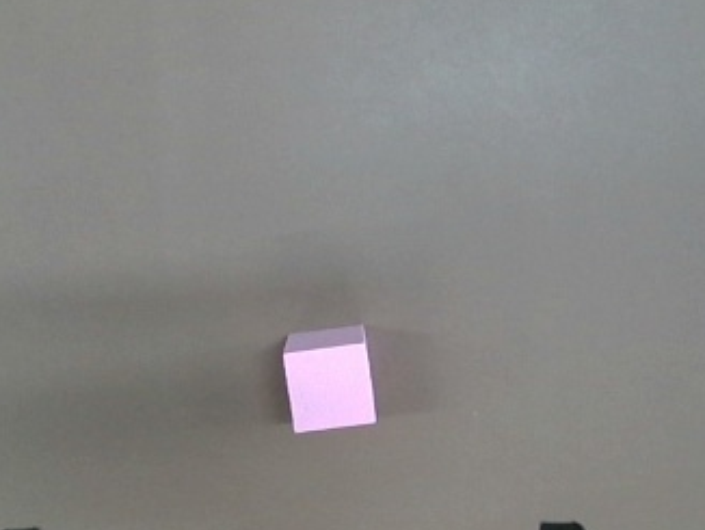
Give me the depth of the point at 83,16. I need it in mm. 630mm
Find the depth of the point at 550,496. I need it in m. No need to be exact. 0.68m
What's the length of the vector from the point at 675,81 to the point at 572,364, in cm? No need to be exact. 23cm
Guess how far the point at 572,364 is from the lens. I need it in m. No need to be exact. 0.66m
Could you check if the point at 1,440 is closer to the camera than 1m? yes
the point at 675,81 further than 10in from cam yes
